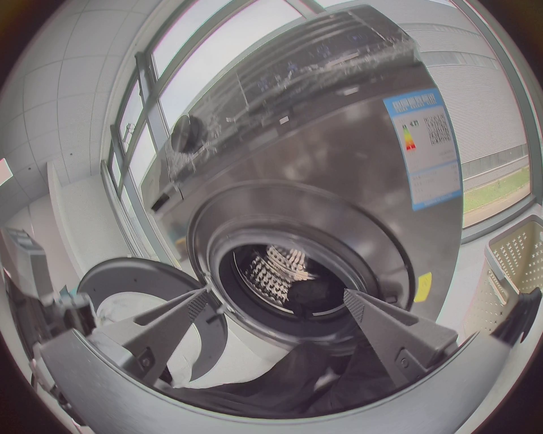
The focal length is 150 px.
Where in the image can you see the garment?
(294, 379)

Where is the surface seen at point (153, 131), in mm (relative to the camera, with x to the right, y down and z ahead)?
(-1082, -774, 991)

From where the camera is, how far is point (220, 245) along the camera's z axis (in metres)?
0.26

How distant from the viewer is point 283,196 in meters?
0.17

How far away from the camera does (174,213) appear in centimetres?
27.6

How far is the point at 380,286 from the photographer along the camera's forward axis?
0.16 m

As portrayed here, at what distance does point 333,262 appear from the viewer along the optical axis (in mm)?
178

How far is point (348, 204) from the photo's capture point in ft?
0.47

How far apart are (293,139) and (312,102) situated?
39 millimetres

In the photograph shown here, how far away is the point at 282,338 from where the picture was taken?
12.54 inches

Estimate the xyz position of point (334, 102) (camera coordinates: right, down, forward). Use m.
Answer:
(0.056, -0.102, 0.106)

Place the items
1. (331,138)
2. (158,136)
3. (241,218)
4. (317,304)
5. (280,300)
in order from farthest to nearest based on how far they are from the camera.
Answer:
(158,136)
(280,300)
(317,304)
(241,218)
(331,138)

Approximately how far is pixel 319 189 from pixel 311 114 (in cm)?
7.5

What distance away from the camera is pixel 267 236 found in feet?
0.67

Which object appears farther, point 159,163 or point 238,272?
point 238,272

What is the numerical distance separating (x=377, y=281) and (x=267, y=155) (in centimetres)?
21.6

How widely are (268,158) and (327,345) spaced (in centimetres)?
40.8

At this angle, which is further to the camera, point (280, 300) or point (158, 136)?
point (158, 136)
